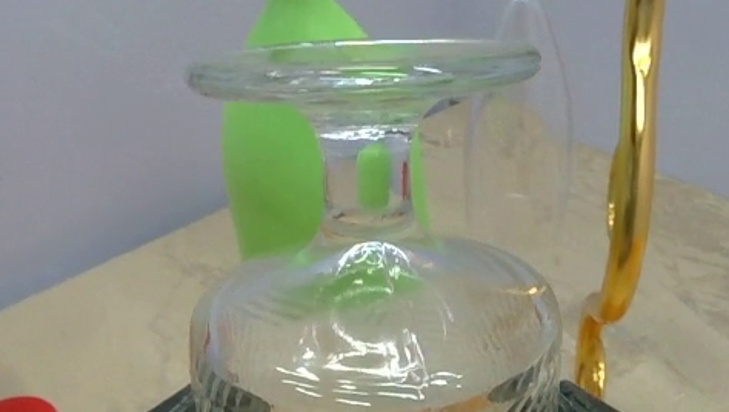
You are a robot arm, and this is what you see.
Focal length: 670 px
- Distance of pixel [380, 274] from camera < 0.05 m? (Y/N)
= N
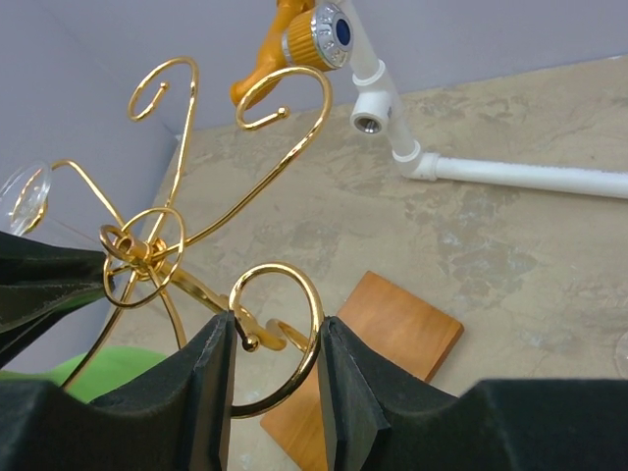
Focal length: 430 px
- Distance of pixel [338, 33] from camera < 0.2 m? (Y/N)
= N
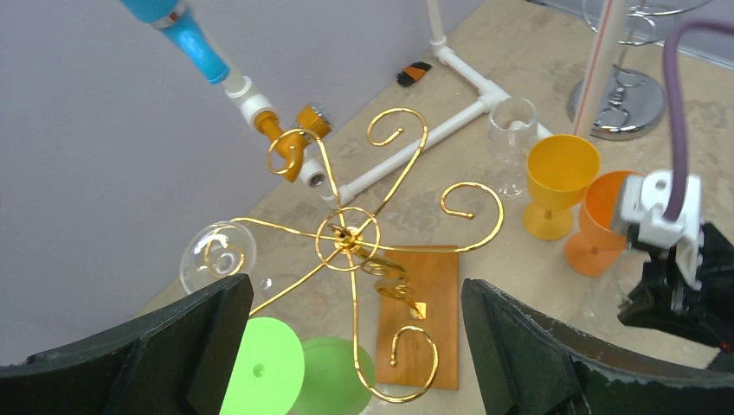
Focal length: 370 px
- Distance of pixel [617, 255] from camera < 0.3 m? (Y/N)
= N
